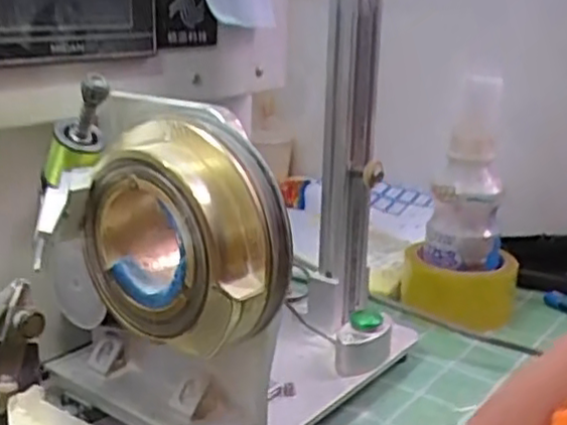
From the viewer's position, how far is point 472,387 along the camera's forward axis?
20.21 inches

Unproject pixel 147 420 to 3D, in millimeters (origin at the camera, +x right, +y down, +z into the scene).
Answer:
(-74, 113, 390)

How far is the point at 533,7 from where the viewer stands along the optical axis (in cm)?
72.5

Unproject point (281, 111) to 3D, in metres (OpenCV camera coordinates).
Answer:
(-0.003, -0.125, 0.884)

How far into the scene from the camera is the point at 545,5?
2.413ft

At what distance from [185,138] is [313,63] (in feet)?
1.638

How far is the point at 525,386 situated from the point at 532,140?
0.651m

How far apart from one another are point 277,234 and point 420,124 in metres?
0.358

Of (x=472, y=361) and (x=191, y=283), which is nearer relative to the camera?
(x=191, y=283)

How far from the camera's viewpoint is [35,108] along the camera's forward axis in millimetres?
391

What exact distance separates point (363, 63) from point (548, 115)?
361mm

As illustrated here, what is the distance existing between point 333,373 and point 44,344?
0.202 meters

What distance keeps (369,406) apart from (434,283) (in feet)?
0.481

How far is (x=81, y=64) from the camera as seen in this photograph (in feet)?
1.346

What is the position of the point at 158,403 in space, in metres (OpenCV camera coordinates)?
(-0.069, 0.106, 0.397)

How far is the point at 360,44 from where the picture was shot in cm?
50.0

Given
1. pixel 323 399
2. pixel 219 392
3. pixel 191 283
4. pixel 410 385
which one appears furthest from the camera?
pixel 410 385

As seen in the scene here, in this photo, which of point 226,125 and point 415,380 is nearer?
point 226,125

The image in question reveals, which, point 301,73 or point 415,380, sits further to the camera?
point 301,73

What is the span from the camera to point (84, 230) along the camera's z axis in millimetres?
366

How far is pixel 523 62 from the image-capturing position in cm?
73.6

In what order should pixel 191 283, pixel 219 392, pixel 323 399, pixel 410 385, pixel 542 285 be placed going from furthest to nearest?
pixel 542 285 > pixel 410 385 > pixel 323 399 > pixel 219 392 > pixel 191 283

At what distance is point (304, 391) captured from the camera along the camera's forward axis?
0.460 metres
